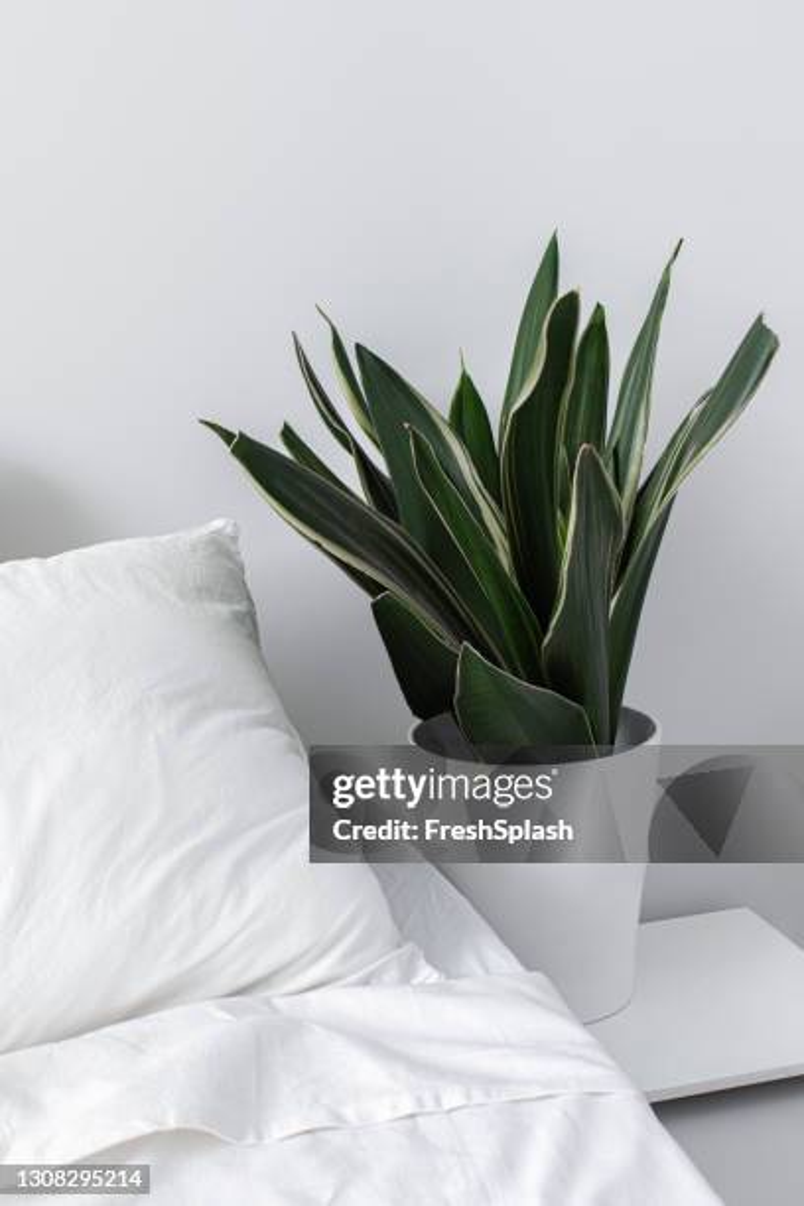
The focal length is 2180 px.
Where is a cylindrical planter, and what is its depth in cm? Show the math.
Position in the image: (578, 889)
Opposite edges: (574, 1011), (625, 708)
Apparent size = sqrt((625 - 574)**2 + (1011 - 708)**2) = 307 px
True size ~ 20.2 cm
Depth = focal length * true size / apparent size = 2180 * 20.2 / 307 = 143.4 cm
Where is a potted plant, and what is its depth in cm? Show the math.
Position in the image: (515, 574)
Opposite edges: (550, 243), (580, 1011)
Apparent size = sqrt((580 - 550)**2 + (1011 - 243)**2) = 769 px
True size ~ 49.9 cm
Depth = focal length * true size / apparent size = 2180 * 49.9 / 769 = 141.5 cm
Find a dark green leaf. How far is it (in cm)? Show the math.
Position in the image: (540, 464)
Opposite edges: (536, 617), (560, 298)
Apparent size = sqrt((560 - 536)**2 + (617 - 298)**2) = 320 px
True size ~ 20.7 cm
Depth = focal length * true size / apparent size = 2180 * 20.7 / 320 = 141.0 cm
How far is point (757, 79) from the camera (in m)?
1.61
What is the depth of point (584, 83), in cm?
158.1
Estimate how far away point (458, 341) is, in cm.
159.6
